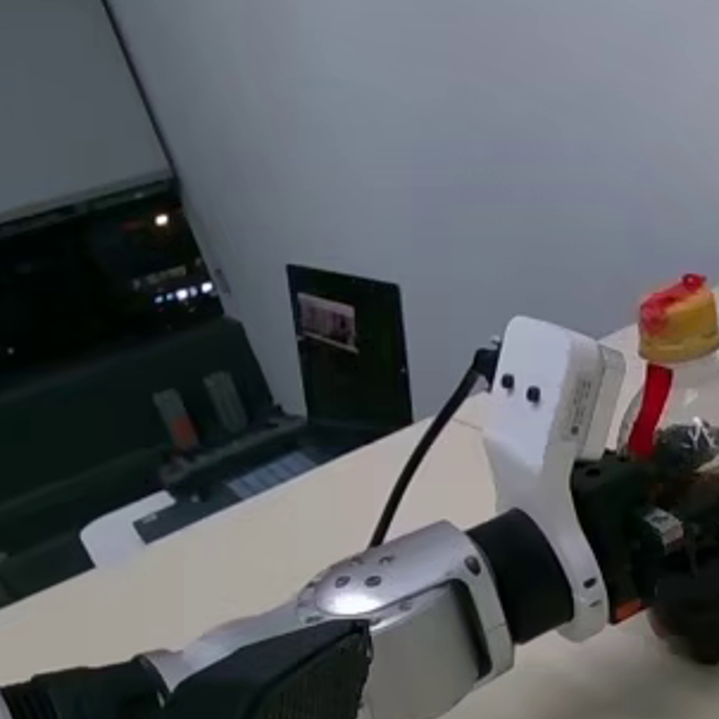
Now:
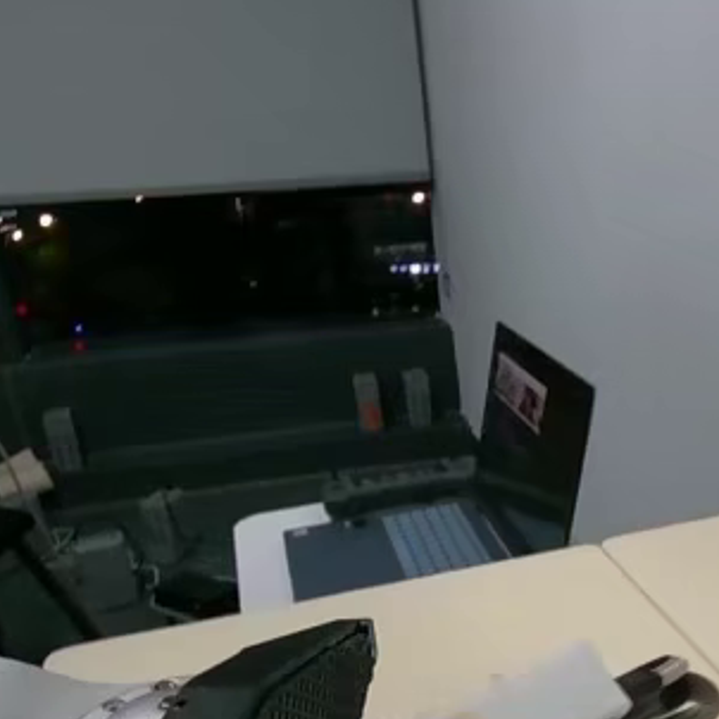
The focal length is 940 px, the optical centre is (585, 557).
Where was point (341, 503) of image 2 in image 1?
[182, 482]
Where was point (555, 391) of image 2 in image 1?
[362, 306]
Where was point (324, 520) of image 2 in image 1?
[170, 502]
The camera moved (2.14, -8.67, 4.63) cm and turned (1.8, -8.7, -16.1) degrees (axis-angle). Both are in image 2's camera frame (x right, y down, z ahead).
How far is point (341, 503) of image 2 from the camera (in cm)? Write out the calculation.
Match in image 1: (182, 482)
Lens distortion: small
With the camera's turn undone = (182, 482) rotated by (-1.8, 8.7, 16.1) degrees = (371, 430)
Parallax in y = 430 - 503 = -73 px
Pixels from centre = 430 - 557 = -127 px
Depth = (focal length · move down - pixels from centre · move ahead) / parallax = (940 · (-8.67) - (-127) · 4.63) / (-73) = (-8149.8 - (-588.01)) / (-73) = -7561.79 / (-73) = 103.6 cm
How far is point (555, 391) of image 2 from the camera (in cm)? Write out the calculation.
Match in image 1: (362, 306)
Lens distortion: small
With the camera's turn undone = (362, 306) rotated by (-1.8, 8.7, 16.1) degrees = (580, 310)
Parallax in y = 310 - 391 = -81 px
Pixels from centre = 310 - 557 = -247 px
Depth = (focal length · move down - pixels from centre · move ahead) / parallax = (940 · (-8.67) - (-247) · 4.63) / (-81) = (-8149.8 - (-1143.61)) / (-81) = -7006.19 / (-81) = 86.5 cm
